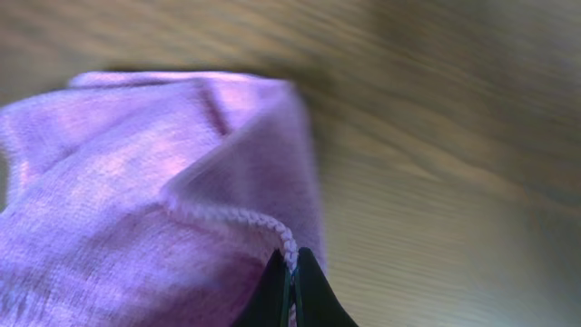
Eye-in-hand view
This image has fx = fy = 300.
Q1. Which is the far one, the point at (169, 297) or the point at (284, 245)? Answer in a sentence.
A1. Measured from the camera, the farther of the point at (169, 297) and the point at (284, 245) is the point at (169, 297).

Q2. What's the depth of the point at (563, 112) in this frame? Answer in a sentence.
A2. Seen from the camera, the point at (563, 112) lies at a depth of 24.6 cm.

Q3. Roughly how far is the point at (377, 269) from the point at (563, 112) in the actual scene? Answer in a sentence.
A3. The point at (377, 269) and the point at (563, 112) sit about 20.6 cm from each other.

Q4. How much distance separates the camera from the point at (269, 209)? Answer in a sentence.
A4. The estimated depth of the point at (269, 209) from the camera is 20.9 cm.

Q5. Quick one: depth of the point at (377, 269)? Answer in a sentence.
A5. The camera is separated from the point at (377, 269) by 23.2 cm.

